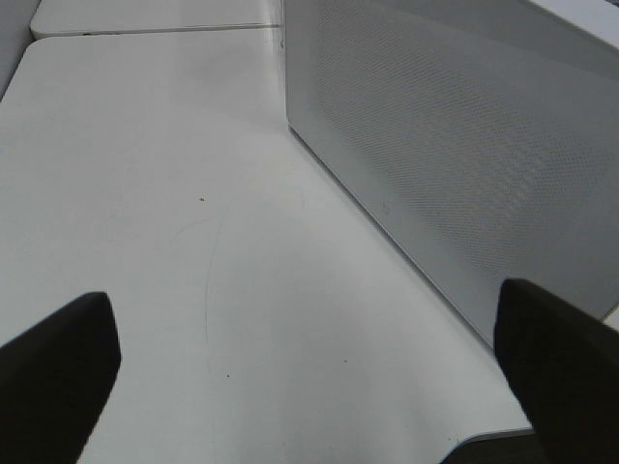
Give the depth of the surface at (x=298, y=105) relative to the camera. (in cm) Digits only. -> 50.0
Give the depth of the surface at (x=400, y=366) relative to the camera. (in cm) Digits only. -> 36.6
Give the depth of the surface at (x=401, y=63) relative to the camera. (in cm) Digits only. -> 32.9
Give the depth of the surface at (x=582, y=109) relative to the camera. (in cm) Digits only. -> 22.8
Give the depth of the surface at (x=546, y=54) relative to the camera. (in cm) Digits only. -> 23.3
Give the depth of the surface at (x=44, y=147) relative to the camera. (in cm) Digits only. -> 52.8
